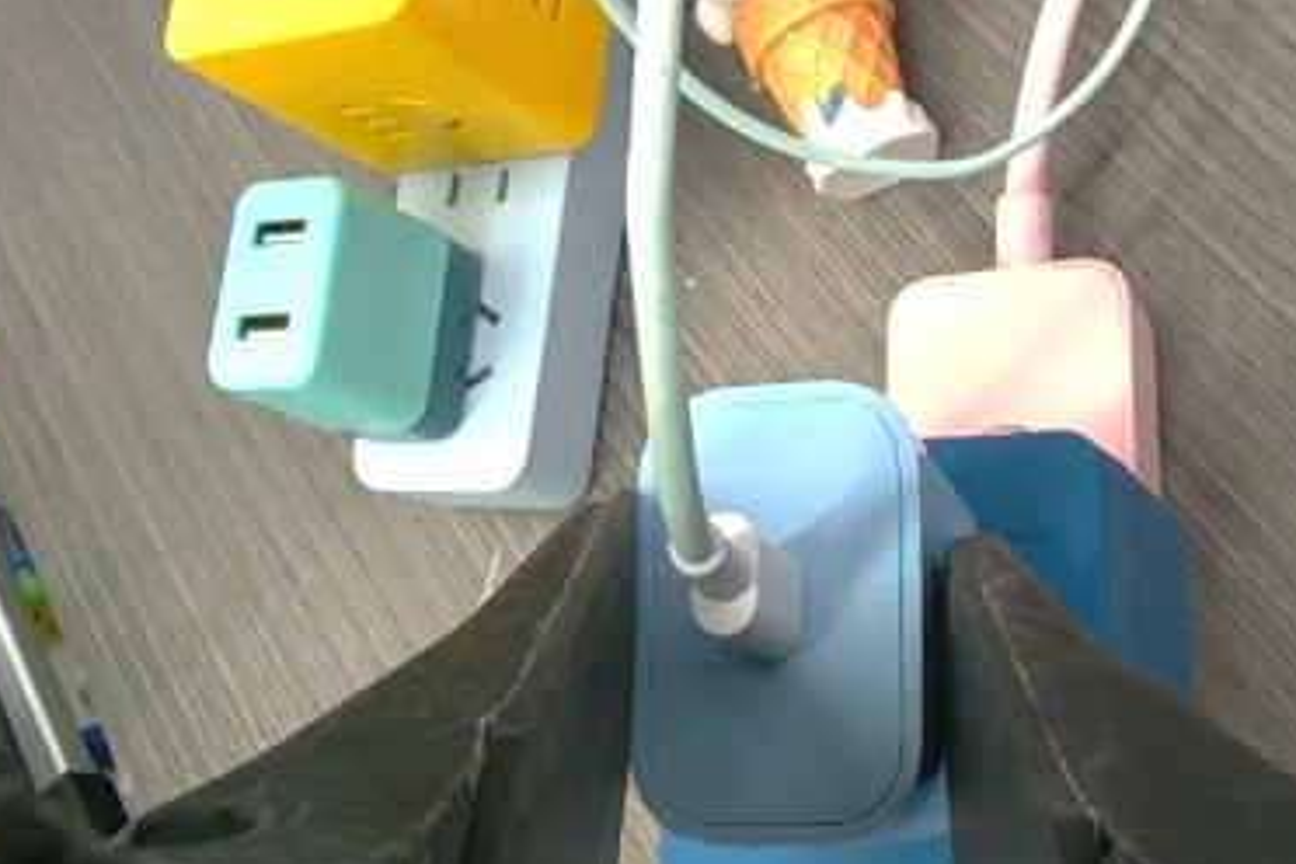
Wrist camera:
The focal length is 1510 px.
[request] Edge to edge, how wide is the plug seen at (350, 287)?
1: 9 cm 2: 5 cm
[reply] 2: 5 cm
